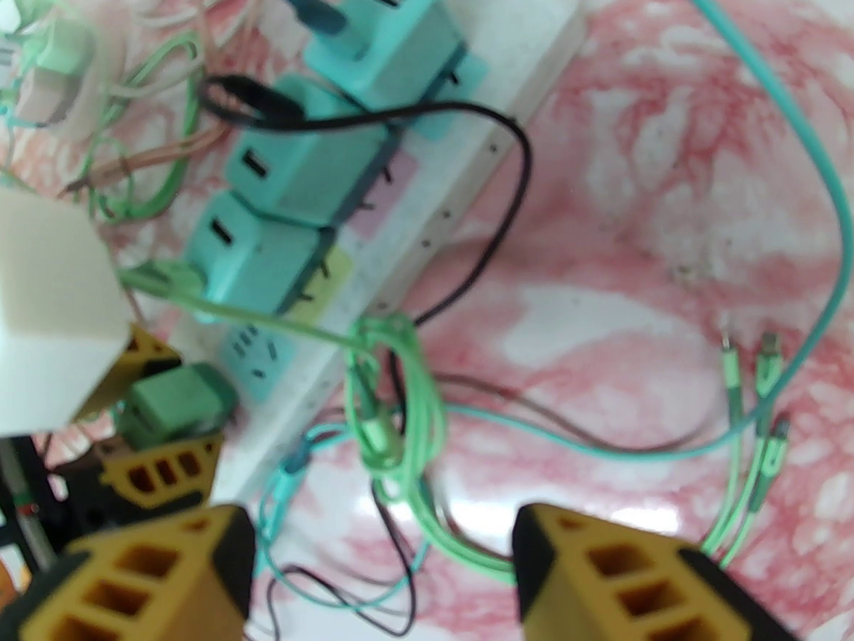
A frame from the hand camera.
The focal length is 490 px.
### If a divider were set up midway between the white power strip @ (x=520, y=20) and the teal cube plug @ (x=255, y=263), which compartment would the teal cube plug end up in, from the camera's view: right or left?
left

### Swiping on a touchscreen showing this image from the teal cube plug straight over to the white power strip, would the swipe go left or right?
right

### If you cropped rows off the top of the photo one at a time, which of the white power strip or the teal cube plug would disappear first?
the white power strip

